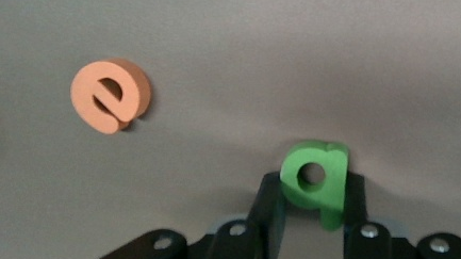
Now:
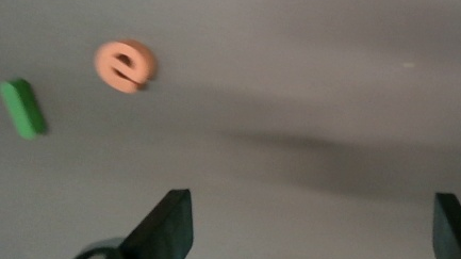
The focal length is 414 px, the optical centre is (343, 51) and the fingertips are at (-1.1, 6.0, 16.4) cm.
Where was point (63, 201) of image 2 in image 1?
out of view
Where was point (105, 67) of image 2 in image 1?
[86, 96]
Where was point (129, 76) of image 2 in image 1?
[114, 110]
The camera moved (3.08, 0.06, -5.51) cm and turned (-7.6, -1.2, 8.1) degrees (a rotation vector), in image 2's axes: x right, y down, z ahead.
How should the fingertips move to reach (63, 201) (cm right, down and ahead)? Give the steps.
Match in image 1: out of view, so can't triangulate
Depth: about 24.1 cm
Right of the camera: about -16.5 cm
Down from the camera: about 8.9 cm
Offset = (right, down, depth) - fingertips = (-16.5, 8.9, 24.1) - (-1.1, 6.0, 16.4) = (-15.4, 2.9, 7.7) cm
Between the fingers? no
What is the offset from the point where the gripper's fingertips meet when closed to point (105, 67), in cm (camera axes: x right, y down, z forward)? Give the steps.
Match in image 1: (86, 96)
Lens distortion: small
Without the rotation = (86, 96) rotated by (7.6, 1.2, -8.1) degrees = (105, 75)
Shift in y = 75 - 67 = 8 px, too small to triangulate
Depth: about 20.8 cm
Right of the camera = (x - centre x) * depth / focal length = (105 - 343) * 20.8 / 414 = -12.0 cm
Down from the camera = (y - centre y) * depth / focal length = (67 - 51) * 20.8 / 414 = 0.8 cm
Offset = (right, down, depth) - fingertips = (-12.0, 0.8, 20.8) - (-1.1, 6.0, 16.4) = (-10.9, -5.2, 4.4) cm
Between the fingers? no
